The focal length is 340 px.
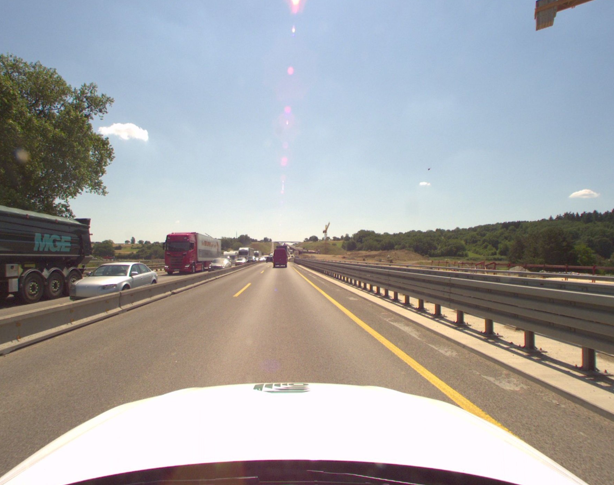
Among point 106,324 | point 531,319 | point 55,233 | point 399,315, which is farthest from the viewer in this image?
point 55,233

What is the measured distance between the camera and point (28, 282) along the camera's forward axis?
10786mm

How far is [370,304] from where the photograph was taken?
10891mm

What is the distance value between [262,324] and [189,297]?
632cm

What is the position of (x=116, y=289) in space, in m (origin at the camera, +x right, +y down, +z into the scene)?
(-6.45, 1.55, 10.75)

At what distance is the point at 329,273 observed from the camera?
1041 inches

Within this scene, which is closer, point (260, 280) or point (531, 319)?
point (531, 319)

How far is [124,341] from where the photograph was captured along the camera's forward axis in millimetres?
5928

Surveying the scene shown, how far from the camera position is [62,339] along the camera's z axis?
6.01 meters

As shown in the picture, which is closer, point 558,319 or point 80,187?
point 558,319

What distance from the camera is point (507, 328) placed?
7025mm

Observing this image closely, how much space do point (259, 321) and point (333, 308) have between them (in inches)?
111

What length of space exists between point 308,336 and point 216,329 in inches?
80.4

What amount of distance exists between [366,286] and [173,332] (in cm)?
1032

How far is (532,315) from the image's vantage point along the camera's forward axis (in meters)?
5.08

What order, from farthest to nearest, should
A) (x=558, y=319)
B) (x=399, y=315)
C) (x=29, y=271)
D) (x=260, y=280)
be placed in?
(x=260, y=280), (x=29, y=271), (x=399, y=315), (x=558, y=319)

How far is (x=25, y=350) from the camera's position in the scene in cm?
529

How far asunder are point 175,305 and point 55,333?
178 inches

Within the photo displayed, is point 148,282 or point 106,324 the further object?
point 148,282

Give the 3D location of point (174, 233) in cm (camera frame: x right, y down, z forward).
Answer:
(-1294, -83, 3177)

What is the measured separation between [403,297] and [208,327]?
7.38 m

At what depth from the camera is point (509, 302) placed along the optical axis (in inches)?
218

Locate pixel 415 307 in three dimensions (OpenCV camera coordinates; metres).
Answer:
(2.96, 1.81, 9.65)
